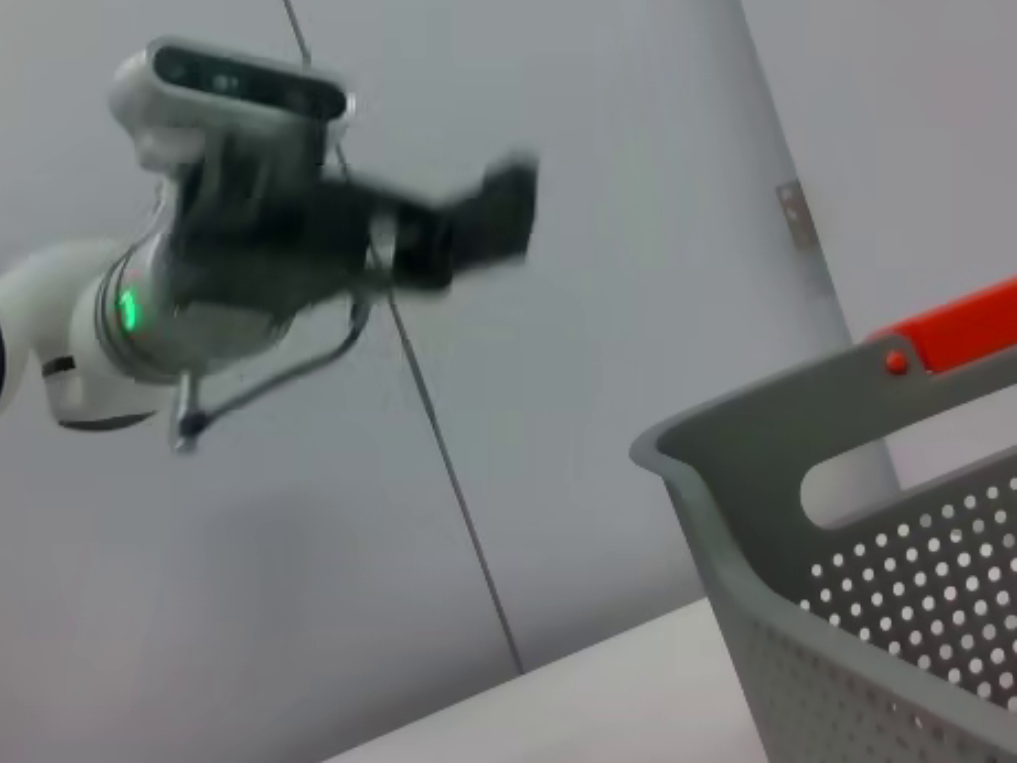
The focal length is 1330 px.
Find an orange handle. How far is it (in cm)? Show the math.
Location: (956, 334)
Endpoints: (948, 306), (970, 363)
Apparent span = √((970 − 948)² + (363 − 306)²) = 61 px
Real span ≈ 2.4 cm
Depth = focal length × real span ÷ apparent span = 1330 × 2.4 ÷ 61 = 52.3 cm
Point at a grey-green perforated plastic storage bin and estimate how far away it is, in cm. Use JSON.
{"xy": [901, 618], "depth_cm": 52.0}
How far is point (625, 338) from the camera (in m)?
0.845
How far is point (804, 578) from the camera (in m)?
0.514
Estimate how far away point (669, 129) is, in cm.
83.9
